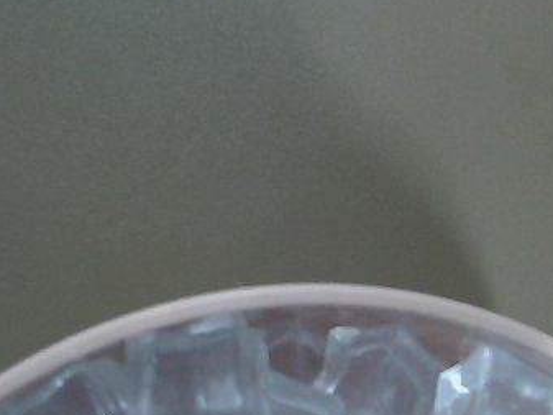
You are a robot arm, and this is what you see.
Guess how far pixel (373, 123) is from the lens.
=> 228mm.
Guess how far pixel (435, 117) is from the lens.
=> 230mm.
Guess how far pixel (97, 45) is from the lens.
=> 218mm.
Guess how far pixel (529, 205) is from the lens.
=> 234mm.
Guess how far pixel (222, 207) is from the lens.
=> 223mm.
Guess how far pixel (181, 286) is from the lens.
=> 222mm.
